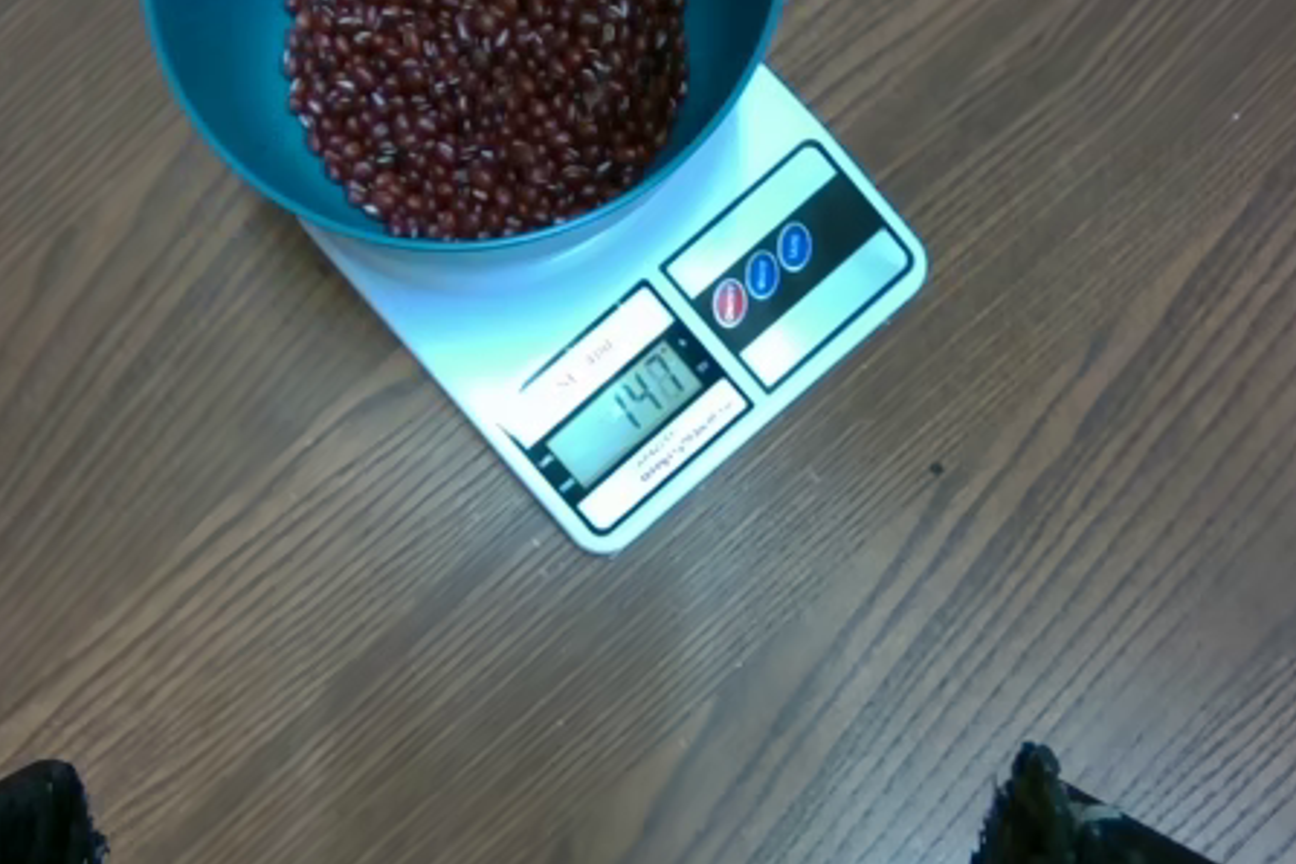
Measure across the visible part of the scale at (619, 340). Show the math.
Actual size ≈ 15.2 cm
Opposite edges: (455, 400), (801, 104)
Apparent size = √((801 − 455)² + (400 − 104)²) = 455 px
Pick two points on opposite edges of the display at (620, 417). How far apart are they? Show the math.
Actual size ≈ 5.2 cm
Opposite edges: (566, 464), (685, 363)
Apparent size = √((685 − 566)² + (464 − 363)²) = 156 px
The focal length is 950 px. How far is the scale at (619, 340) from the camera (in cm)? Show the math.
Distance from the camera = focal length × actual size ÷ apparent size = 950 × 15.2 ÷ 455 = 31.7 cm
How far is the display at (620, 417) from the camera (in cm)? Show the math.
Distance from the camera = focal length × actual size ÷ apparent size = 950 × 5.2 ÷ 156 = 31.7 cm
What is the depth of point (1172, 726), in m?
0.31
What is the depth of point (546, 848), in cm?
31.9
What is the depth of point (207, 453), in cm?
33.7
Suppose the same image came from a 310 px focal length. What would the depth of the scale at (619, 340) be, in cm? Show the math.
Distance from the camera = focal length × actual size ÷ apparent size = 310 × 15.2 ÷ 455 = 10.4 cm
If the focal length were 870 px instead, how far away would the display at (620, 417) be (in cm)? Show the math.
Distance from the camera = focal length × actual size ÷ apparent size = 870 × 5.2 ÷ 156 = 29.0 cm
